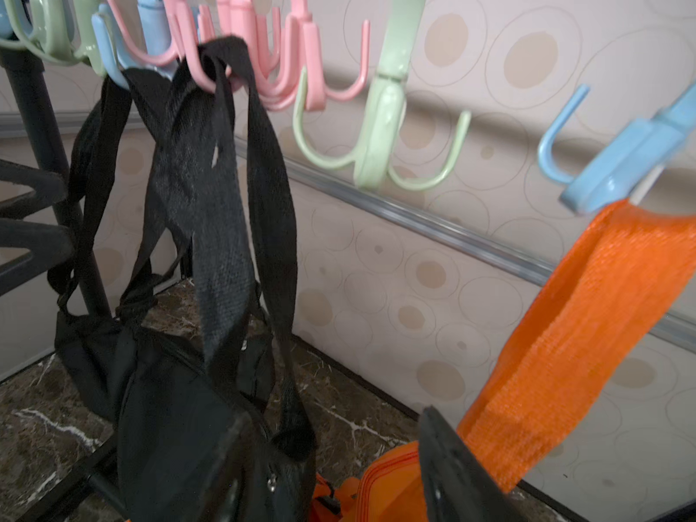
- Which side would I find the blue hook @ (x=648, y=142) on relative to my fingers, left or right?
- Right
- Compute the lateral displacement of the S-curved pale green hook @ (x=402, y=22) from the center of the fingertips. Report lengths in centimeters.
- Right by 2.6 cm
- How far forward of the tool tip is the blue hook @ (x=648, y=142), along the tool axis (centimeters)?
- 4.8 cm
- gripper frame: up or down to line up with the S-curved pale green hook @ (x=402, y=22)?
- Up
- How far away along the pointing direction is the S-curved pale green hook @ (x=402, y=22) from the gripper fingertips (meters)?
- 0.083 m
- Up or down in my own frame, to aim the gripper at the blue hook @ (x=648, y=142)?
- Up
